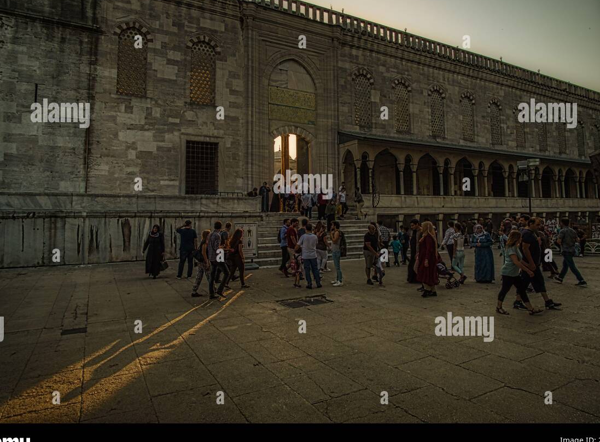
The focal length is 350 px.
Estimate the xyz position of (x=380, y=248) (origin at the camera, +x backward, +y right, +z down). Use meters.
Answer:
(-11.02, 2.58, 0.86)

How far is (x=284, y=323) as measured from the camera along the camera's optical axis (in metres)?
6.51

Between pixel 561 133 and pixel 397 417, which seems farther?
pixel 561 133

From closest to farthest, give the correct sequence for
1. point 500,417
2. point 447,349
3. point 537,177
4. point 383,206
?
1. point 500,417
2. point 447,349
3. point 383,206
4. point 537,177

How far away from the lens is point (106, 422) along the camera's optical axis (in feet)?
10.7

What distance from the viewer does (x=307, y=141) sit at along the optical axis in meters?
22.6

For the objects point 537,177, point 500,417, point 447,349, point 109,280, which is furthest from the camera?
point 537,177

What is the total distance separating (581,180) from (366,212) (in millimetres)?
28169

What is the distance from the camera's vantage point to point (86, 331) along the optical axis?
618cm

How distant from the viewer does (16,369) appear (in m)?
4.56

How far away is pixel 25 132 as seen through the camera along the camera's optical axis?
15.7 m

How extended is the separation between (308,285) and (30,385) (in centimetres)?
664

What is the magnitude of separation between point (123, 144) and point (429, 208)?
19.2m

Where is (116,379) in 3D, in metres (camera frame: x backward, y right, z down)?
(-4.21, -2.18, 1.88)

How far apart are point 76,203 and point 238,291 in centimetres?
965

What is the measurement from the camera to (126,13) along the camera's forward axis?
1780 centimetres

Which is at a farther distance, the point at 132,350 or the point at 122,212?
the point at 122,212

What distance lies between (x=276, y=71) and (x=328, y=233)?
11511mm

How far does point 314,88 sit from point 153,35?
9.94 m

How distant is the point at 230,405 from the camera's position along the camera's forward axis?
3.52m

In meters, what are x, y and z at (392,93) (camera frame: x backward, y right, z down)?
(-26.14, 7.09, -9.73)

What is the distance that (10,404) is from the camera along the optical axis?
3.64 metres

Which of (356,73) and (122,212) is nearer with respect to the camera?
(122,212)
